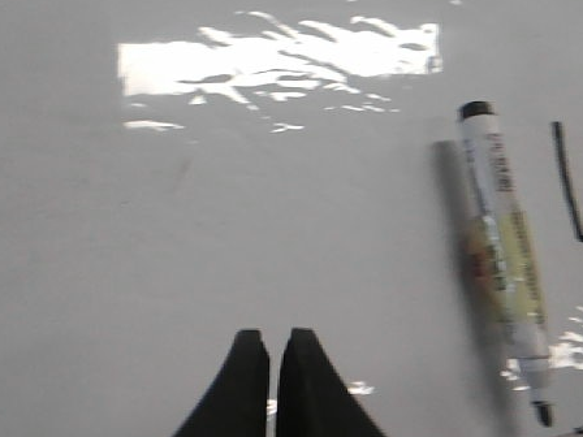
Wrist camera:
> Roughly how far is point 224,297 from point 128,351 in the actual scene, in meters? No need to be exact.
The actual distance between point 224,297 and point 128,351 is close to 0.04 meters.
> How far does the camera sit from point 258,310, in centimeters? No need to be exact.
Measured from the camera, point 258,310 is 24 centimeters away.
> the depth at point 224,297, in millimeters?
From the viewpoint of this photo, point 224,297 is 238 millimeters away.
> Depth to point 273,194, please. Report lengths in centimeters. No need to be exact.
The range from the camera to point 273,194 is 25 centimeters.
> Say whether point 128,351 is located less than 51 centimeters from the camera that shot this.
yes
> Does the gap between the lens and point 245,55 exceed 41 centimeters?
no
